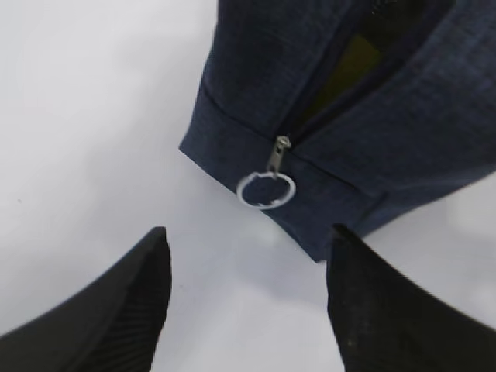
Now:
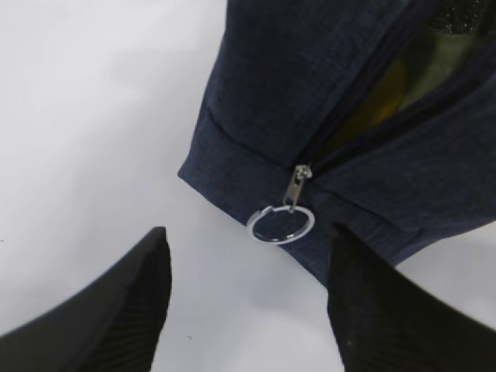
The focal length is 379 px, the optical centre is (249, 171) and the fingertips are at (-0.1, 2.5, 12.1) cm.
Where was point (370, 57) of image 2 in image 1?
[330, 43]
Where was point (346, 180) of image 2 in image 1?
[318, 149]
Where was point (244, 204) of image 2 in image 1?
[235, 173]
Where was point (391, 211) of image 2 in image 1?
[356, 177]
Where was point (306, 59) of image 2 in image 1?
[282, 41]
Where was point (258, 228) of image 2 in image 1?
[246, 193]
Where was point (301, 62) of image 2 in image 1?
[277, 44]
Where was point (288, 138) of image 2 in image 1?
[270, 112]
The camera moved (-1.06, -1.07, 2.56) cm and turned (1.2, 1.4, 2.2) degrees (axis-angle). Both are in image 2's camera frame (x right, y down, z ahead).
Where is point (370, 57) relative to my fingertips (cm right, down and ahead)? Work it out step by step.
Same point in image 1: (330, 43)
Lens distortion: small
Corrected for the turn = (330, 43) rotated by (-1.2, -1.4, -2.2) degrees = (315, 50)
Parallax in x = 315 − 370 = -55 px
Pixels from centre = 315 − 249 = 66 px
Depth = (focal length × move right − pixels from centre × move ahead) / parallax = (379 × (-1.06) − 66 × 2.56) / (-55) = (-401.74 − 168.96) / (-55) = -570.7 / (-55) = 10.4 cm
Right of the camera = (x − centre x) × depth / focal length = (370 − 249) × 10.4 / 379 = 3.3 cm
Down from the camera = (y − centre y) × depth / focal length = (57 − 171) × 10.4 / 379 = -3.1 cm
From the fingertips = (right, down, depth) − fingertips = (3.3, -3.1, 10.4) − (-0.1, 2.5, 12.1) = (3.4, -5.6, -1.7) cm
Is that point where the fingertips would close? no
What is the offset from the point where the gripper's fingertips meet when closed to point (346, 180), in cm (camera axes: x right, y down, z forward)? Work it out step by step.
Same point in image 1: (318, 149)
Lens distortion: small
Corrected for the turn = (318, 149) rotated by (-1.2, -1.4, -2.2) degrees = (308, 155)
Parallax in x = 308 − 346 = -38 px
Pixels from centre = 308 − 249 = 59 px
Depth = (focal length × move right − pixels from centre × move ahead) / parallax = (379 × (-1.06) − 59 × 2.56) / (-38) = (-401.74 − 151.04) / (-38) = -552.78 / (-38) = 14.5 cm
Right of the camera = (x − centre x) × depth / focal length = (346 − 249) × 14.5 / 379 = 3.7 cm
Down from the camera = (y − centre y) × depth / focal length = (180 − 171) × 14.5 / 379 = 0.3 cm
From the fingertips = (right, down, depth) − fingertips = (3.7, 0.3, 14.5) − (-0.1, 2.5, 12.1) = (3.8, -2.2, 2.4) cm
Is that point where the fingertips would close? no
